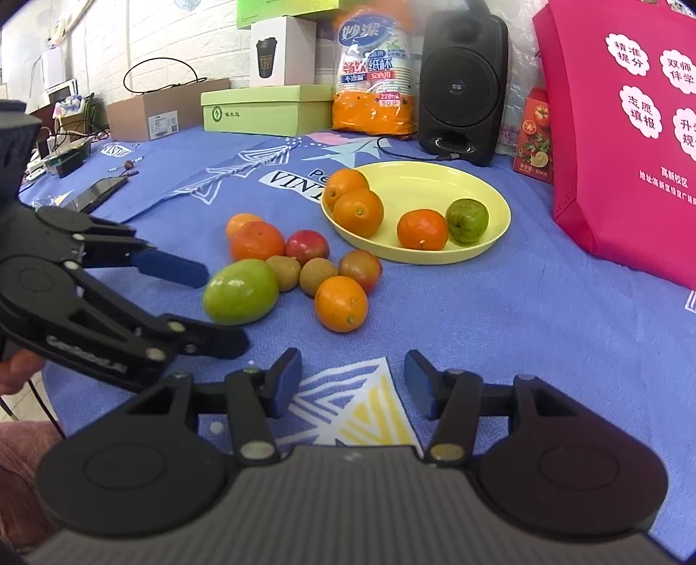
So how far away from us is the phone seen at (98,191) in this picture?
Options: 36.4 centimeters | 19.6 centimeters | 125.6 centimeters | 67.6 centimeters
36.4 centimeters
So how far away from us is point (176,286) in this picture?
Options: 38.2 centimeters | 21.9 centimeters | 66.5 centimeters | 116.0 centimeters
21.9 centimeters
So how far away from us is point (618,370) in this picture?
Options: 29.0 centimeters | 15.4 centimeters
15.4 centimeters
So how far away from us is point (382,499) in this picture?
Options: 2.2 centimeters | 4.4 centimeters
4.4 centimeters
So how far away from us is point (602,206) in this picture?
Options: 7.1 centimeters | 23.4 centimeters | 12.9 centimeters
23.4 centimeters
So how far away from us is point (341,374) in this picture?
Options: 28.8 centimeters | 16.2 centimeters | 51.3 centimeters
16.2 centimeters
